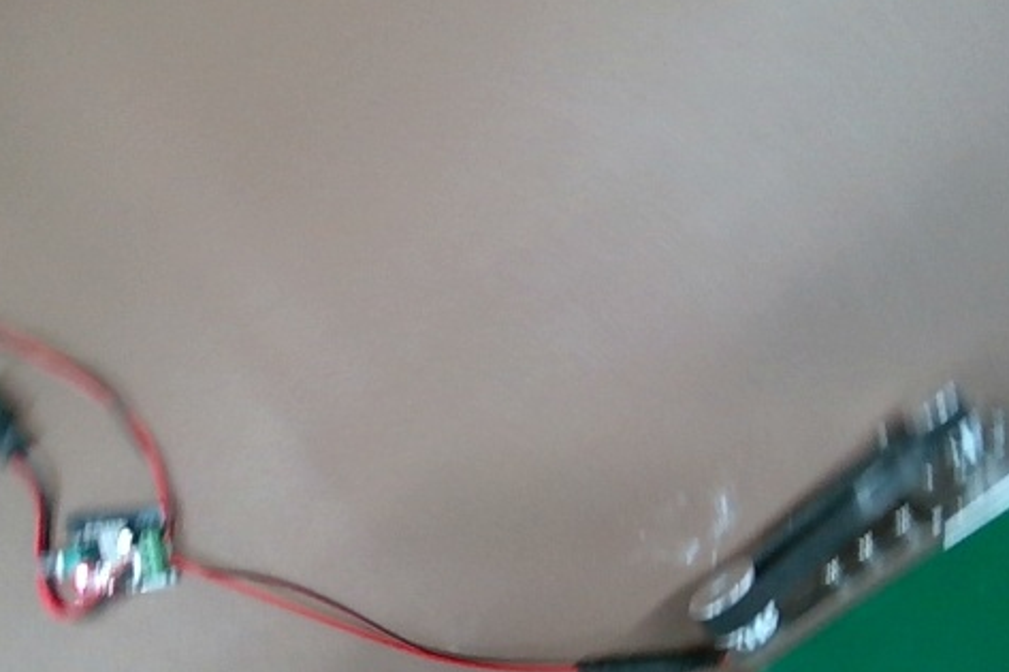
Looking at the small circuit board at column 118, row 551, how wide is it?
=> 3.9 cm.
